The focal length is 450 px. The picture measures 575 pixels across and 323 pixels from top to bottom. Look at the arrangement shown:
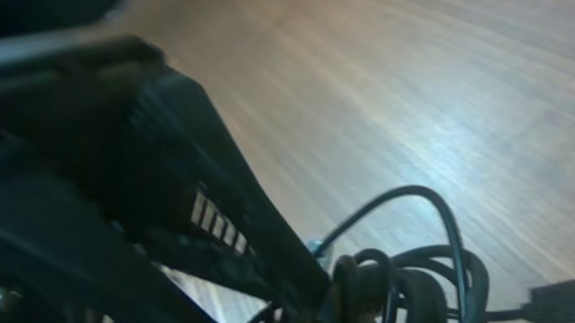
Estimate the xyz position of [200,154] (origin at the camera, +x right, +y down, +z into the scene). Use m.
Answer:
(-0.024, -0.002, 0.129)

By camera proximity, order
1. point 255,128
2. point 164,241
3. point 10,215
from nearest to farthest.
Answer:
point 10,215, point 164,241, point 255,128

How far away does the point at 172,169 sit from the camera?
140 mm

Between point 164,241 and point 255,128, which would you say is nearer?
point 164,241

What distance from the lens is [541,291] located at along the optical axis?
0.265m

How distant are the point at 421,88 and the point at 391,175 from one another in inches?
3.66

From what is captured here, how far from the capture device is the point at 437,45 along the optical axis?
0.424 metres

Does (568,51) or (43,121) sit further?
(568,51)

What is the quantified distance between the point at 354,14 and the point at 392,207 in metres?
0.263

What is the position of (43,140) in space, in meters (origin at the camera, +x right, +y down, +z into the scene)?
(-0.058, -0.005, 0.114)

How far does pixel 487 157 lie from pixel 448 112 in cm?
5.8

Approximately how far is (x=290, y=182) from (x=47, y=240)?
0.344 metres

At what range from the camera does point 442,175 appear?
0.347 meters

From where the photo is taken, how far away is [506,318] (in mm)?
269

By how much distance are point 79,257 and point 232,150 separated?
0.054 m

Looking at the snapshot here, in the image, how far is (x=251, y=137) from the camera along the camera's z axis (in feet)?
1.636

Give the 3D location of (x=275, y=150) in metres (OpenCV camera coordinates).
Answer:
(-0.011, -0.011, 0.467)

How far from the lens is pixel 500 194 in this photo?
1.025 ft

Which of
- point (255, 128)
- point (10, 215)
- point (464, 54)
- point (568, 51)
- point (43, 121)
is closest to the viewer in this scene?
point (10, 215)

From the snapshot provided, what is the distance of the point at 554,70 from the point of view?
34.1cm

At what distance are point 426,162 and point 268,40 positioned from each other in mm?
304

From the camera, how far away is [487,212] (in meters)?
0.311

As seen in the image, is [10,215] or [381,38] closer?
[10,215]
